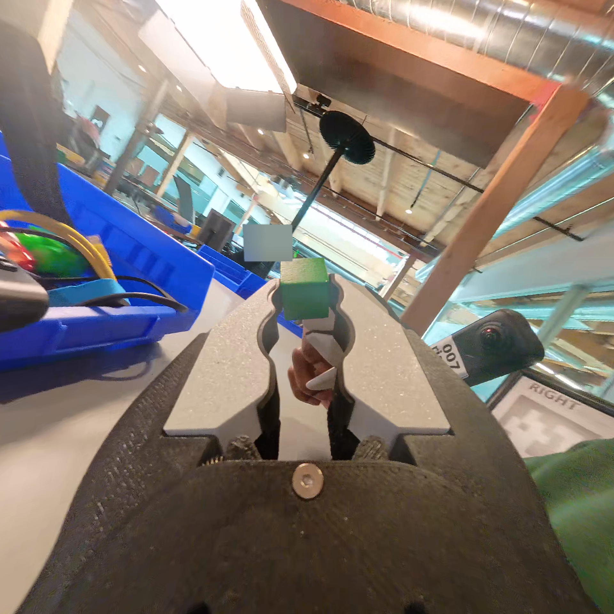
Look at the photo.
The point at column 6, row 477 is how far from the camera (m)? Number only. 0.115
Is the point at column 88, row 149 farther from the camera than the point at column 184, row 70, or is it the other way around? point at column 88, row 149
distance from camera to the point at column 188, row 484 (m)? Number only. 0.050
